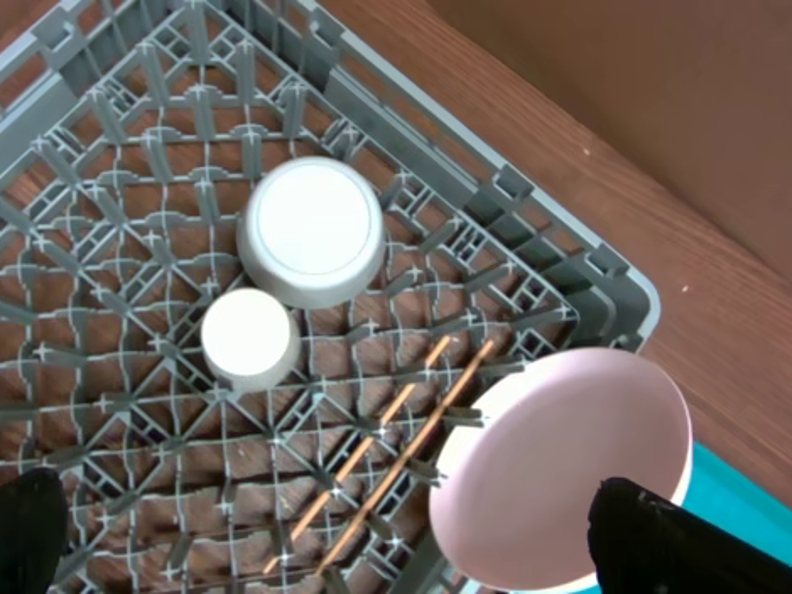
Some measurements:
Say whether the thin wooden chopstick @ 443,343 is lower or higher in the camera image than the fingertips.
higher
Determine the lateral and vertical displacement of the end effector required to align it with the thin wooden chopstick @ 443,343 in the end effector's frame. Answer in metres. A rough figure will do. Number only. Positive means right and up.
[0.10, -0.17]
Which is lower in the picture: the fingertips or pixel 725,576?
pixel 725,576
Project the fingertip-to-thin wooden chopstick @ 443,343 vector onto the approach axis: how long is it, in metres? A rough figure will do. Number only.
0.34
